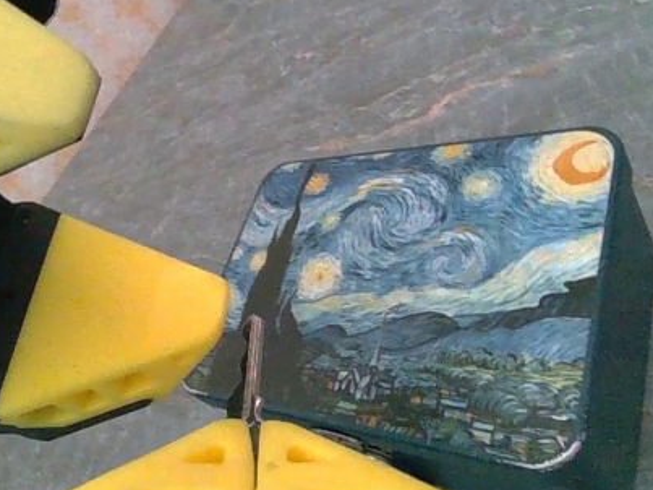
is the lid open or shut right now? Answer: Looks shut
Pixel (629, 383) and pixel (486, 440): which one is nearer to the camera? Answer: pixel (486, 440)
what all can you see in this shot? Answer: A dark box with a Starry Night style picture on its lid, a small metal piece near its front edge, yellow gripper fingers, and a grey streaked surface.
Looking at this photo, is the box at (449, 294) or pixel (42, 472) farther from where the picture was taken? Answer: pixel (42, 472)
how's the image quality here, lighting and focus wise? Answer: Brightly lit and clear enough to make out the main things, but a bit soft and grainy.
